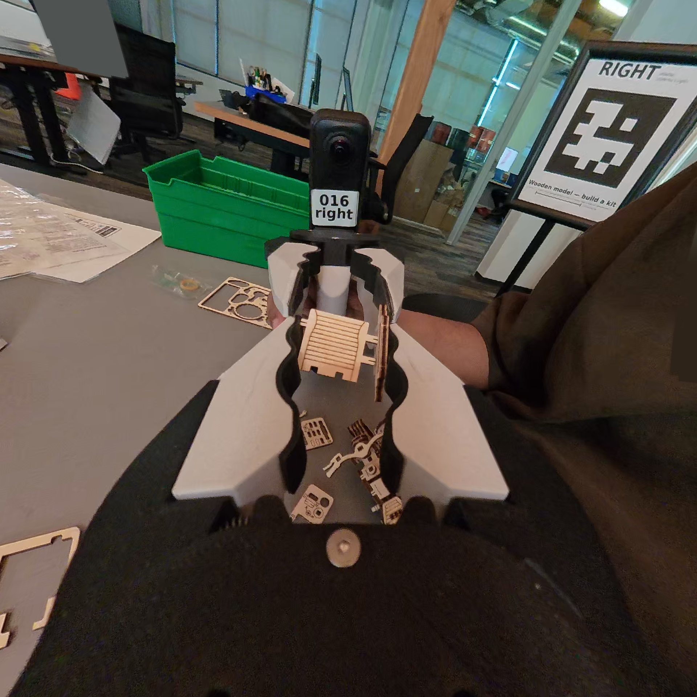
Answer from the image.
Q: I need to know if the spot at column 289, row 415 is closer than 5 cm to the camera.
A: no
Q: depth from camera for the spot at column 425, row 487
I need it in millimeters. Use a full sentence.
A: The depth of the spot at column 425, row 487 is 67 mm.
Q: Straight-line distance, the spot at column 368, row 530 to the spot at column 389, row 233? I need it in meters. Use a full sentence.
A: A straight line from the spot at column 368, row 530 to the spot at column 389, row 233 would be 3.767 m long.
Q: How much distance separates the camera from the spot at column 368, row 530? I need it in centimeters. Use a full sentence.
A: The distance from the camera to the spot at column 368, row 530 is 5.3 cm.
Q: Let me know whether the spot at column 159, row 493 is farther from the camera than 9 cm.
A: no
